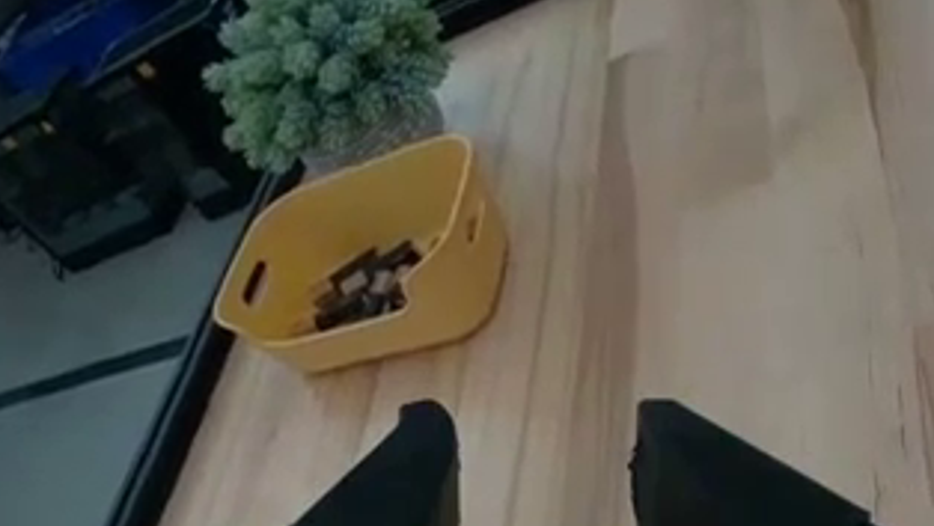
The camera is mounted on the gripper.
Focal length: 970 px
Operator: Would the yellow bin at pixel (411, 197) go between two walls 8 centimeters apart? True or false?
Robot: False
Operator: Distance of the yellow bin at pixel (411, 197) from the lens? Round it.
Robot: Somewhere near 53 centimeters.
